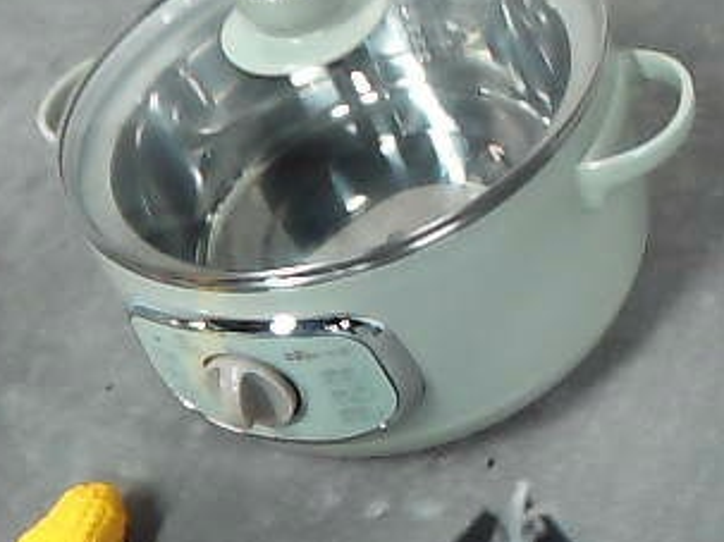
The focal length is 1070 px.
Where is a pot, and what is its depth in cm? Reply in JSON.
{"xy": [352, 168], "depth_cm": 56.1}
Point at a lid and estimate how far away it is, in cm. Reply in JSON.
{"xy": [352, 84], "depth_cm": 52.8}
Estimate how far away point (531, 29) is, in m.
0.484
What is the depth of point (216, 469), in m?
0.509
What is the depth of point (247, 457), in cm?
50.9
